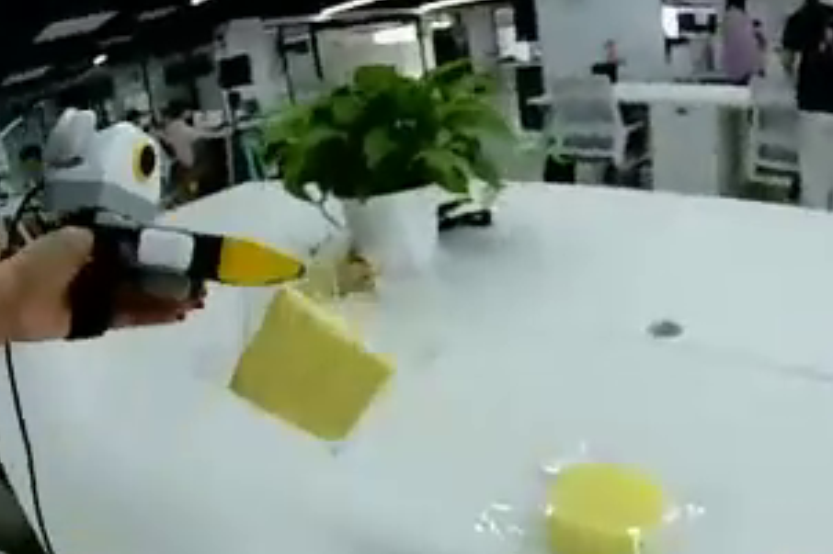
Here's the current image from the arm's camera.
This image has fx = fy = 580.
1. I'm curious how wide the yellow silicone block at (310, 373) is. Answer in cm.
8.3 cm.
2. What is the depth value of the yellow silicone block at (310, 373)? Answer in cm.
35.4 cm.
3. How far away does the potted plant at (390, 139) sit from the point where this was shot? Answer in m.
0.782 m.
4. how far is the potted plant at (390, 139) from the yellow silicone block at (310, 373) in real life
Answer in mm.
515 mm.
